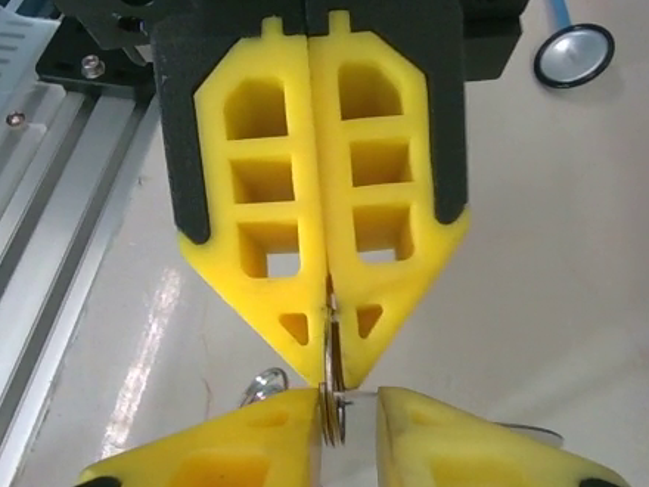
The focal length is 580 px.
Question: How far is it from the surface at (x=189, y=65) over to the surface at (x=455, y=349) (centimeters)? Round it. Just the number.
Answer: 20

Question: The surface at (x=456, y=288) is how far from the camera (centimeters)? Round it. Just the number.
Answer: 27

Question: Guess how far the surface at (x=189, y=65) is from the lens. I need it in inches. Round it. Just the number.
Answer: 4

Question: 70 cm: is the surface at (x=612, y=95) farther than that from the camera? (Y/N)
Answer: N

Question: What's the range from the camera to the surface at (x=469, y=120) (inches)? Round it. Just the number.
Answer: 13

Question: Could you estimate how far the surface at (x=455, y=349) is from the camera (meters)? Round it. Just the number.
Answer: 0.26

